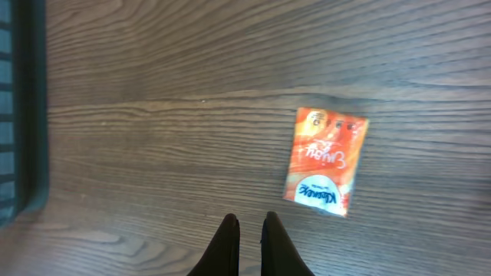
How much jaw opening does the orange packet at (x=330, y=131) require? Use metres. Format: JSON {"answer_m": 0.049}
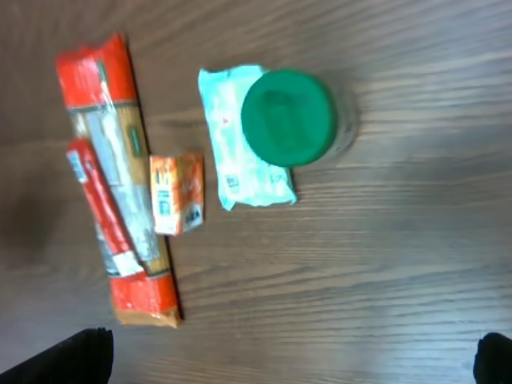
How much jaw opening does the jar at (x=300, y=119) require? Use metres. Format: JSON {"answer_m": 0.061}
